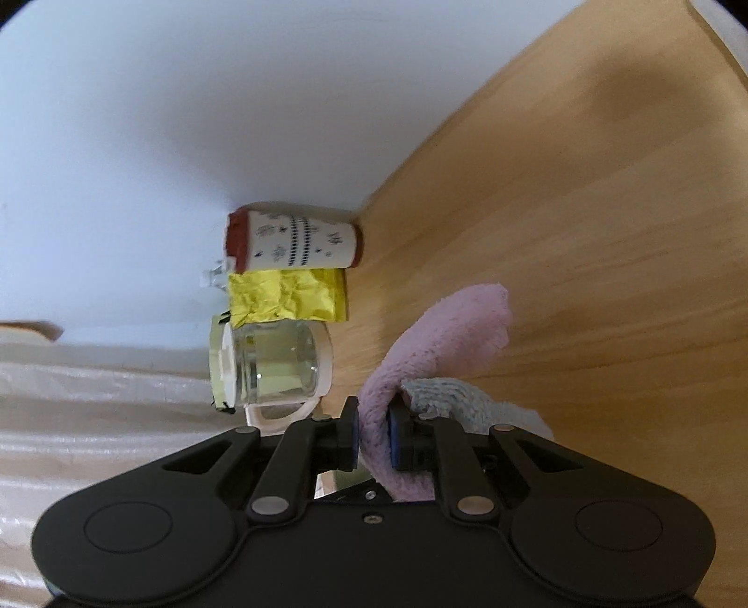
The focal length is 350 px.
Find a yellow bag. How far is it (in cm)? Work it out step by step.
Position in the image: (312, 294)
Opposite edges: (229, 300), (345, 293)
Apparent size = √((345 - 229)² + (300 - 293)²) = 116 px
Physical size ≈ 18.6 cm
Distance from the camera = focal length · physical size / apparent size = 350 · 18.6 / 116 = 56.1 cm
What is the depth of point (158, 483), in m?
0.06
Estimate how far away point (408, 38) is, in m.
0.20
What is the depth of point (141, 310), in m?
0.81
